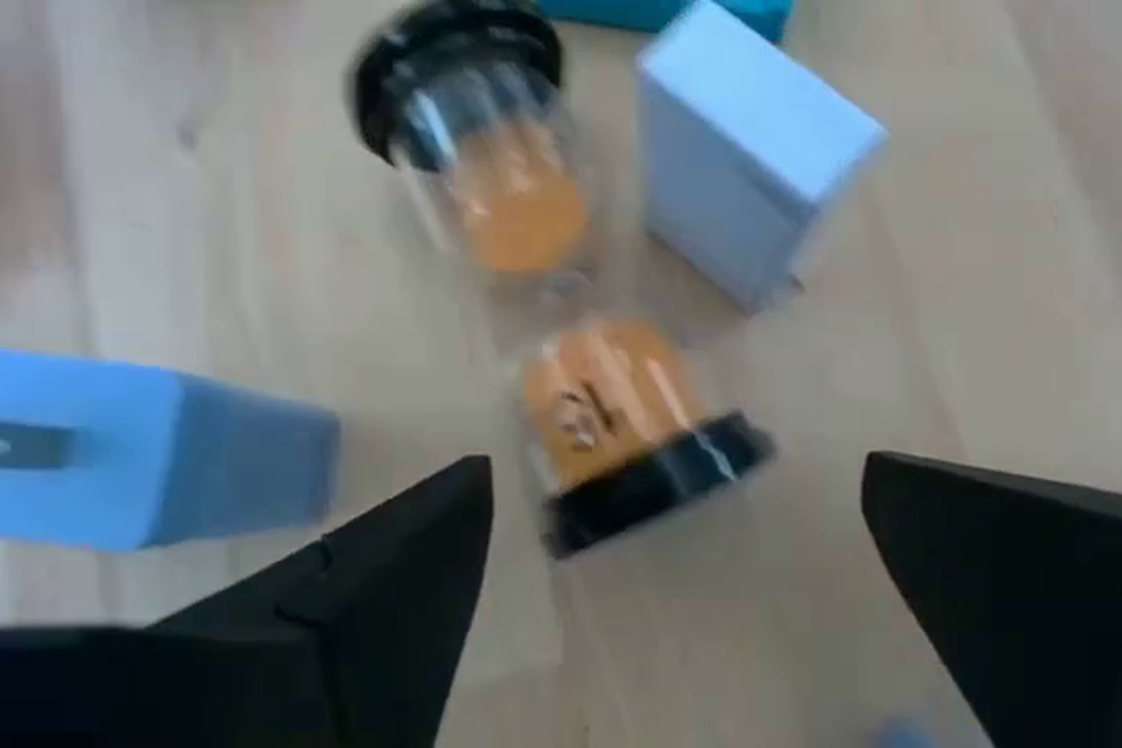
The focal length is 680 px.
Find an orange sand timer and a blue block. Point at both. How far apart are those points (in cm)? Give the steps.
Orange sand timer: pixel (462, 115), depth ≈ 12.7 cm
Blue block: pixel (202, 456), depth ≈ 10.7 cm
Difference in the image plane ≈ 7.2 cm
Depth difference = 12.7 − 10.7 = 2.0 cm
Distance = √(difference in the image plane² + depth difference²) = √(7.2² + 2.0²) = 7.5 cm
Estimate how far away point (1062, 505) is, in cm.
7.3
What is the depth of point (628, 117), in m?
0.165
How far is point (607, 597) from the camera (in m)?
0.146
